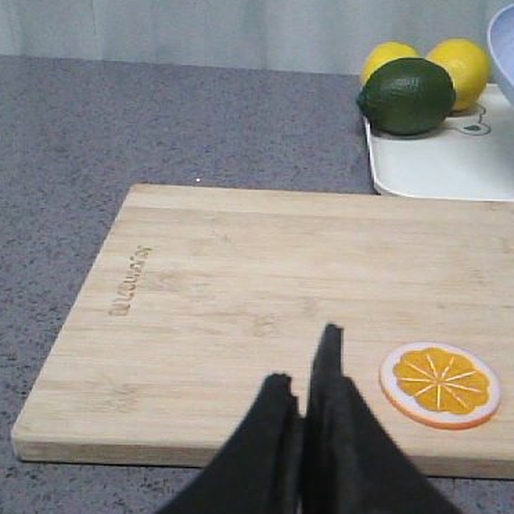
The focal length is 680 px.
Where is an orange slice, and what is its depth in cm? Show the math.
Position in the image: (435, 383)
Opposite edges: (381, 366), (497, 404)
Span in the image = sqrt((497 - 381)^2 + (404 - 366)^2) = 122 px
Real span: about 5.7 cm
Distance = focal length * real span / span in the image = 680 * 5.7 / 122 = 31.8 cm
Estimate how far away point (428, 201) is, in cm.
49.1
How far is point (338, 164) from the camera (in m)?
0.576
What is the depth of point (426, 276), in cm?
41.2
